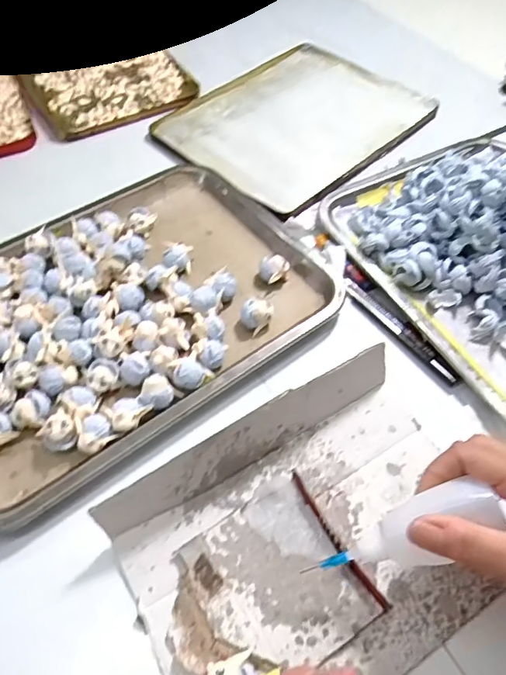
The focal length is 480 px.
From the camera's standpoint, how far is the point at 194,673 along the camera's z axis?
0.893ft

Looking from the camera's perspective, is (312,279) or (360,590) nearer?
(360,590)

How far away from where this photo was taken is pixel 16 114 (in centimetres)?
57.6

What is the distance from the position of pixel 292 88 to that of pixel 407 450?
492 millimetres

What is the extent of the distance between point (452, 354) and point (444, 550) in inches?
7.04

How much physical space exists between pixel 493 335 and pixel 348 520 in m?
0.20

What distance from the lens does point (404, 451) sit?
353 millimetres

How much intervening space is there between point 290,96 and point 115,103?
0.731 feet

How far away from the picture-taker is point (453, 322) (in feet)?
1.37

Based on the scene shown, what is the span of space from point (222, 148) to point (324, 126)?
0.422 ft

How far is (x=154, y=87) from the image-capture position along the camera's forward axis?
24.60 inches

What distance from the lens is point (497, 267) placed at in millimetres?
399

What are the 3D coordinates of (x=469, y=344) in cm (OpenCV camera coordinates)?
(18.4, 0.6, 40.5)

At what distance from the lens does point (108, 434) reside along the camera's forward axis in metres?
0.34

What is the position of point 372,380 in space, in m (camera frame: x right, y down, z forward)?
(0.093, 0.033, 0.372)

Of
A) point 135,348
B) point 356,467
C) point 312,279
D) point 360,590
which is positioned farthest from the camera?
point 312,279

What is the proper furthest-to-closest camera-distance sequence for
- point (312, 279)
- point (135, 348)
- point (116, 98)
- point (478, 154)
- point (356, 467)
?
point (116, 98) → point (478, 154) → point (312, 279) → point (135, 348) → point (356, 467)

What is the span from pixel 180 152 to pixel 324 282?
0.25 metres

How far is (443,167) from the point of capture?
0.48 m

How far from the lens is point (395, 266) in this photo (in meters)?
0.43

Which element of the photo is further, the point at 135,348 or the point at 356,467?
the point at 135,348

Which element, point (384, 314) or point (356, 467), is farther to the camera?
point (384, 314)

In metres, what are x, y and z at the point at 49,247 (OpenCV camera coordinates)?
(-0.188, -0.083, 0.442)
